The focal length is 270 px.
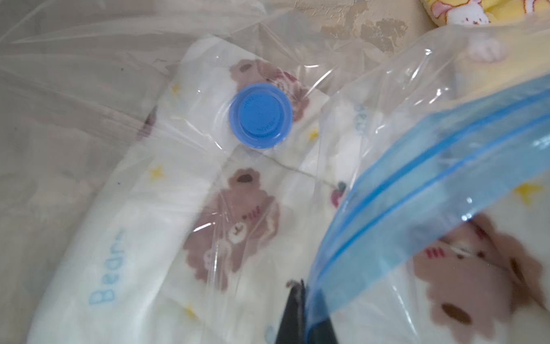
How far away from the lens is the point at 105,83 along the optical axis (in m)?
0.27

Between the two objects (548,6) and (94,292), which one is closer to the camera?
(94,292)

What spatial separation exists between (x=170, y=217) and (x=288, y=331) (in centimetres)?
17.4

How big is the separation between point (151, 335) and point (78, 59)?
23.7cm

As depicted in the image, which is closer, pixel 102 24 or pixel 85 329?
pixel 85 329

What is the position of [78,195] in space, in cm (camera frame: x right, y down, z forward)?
(-16.5, 1.7, 26.1)

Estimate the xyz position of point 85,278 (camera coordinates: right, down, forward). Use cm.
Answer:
(-12.9, 6.7, 21.6)

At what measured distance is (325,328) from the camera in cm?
7.6

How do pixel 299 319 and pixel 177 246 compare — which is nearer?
pixel 299 319

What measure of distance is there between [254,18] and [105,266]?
9.56 inches

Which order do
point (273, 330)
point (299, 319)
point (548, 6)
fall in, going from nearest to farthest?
point (299, 319) < point (273, 330) < point (548, 6)

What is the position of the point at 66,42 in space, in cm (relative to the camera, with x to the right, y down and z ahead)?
(-19.5, -11.7, 27.7)

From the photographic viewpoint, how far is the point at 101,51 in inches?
10.87

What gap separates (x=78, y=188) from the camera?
0.26 m

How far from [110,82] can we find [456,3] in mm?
357

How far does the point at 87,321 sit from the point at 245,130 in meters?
0.16

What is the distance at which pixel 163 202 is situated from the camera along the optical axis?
0.23 meters

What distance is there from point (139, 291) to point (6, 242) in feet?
0.42

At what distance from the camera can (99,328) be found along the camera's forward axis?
0.21 meters

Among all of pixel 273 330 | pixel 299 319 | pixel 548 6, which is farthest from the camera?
pixel 548 6

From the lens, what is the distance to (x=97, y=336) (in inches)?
8.32

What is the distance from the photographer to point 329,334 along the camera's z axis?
0.244 feet

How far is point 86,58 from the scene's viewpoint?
27.5 cm
